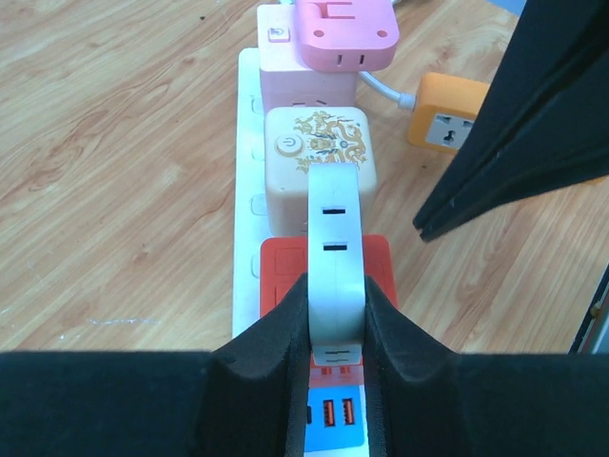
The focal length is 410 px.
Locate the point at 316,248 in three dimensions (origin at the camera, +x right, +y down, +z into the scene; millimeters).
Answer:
(4, 6, 121)

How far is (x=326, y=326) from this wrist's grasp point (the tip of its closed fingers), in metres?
0.035

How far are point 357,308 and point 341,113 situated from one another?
0.137 meters

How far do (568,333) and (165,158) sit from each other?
1.017ft

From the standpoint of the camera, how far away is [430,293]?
268 mm

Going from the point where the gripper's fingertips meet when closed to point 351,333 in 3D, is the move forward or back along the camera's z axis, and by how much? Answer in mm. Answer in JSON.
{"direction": "back", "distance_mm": 32}

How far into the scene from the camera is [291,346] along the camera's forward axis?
0.086m

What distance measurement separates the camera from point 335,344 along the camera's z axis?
11.9cm

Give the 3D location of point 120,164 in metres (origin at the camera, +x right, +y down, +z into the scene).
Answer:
(-0.135, -0.047, 0.315)

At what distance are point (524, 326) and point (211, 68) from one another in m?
0.319

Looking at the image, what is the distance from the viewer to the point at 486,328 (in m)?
0.257

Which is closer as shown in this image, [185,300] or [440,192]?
[440,192]

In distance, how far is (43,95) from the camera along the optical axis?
344mm

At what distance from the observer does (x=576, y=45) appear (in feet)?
0.277

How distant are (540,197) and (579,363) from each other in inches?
12.44

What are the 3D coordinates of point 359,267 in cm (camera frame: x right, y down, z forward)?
(1.6, 1.1, 11.8)

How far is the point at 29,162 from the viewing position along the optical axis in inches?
12.39

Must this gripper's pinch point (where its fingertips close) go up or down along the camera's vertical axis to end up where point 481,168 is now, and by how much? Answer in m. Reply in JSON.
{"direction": "up", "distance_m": 0.037}

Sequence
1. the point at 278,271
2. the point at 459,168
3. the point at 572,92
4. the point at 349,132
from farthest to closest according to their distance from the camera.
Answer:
the point at 349,132 > the point at 278,271 > the point at 459,168 > the point at 572,92

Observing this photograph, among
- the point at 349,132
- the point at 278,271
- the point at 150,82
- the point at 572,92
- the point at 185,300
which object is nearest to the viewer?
the point at 572,92

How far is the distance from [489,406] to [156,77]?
378 mm

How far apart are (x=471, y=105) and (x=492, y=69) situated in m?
0.118

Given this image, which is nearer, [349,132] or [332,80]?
[349,132]

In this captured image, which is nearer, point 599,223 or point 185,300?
point 185,300

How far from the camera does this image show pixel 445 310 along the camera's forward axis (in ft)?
0.863

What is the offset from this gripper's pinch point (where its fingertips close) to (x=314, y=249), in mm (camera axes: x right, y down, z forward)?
(-10, -14, -27)

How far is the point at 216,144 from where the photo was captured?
1.061ft
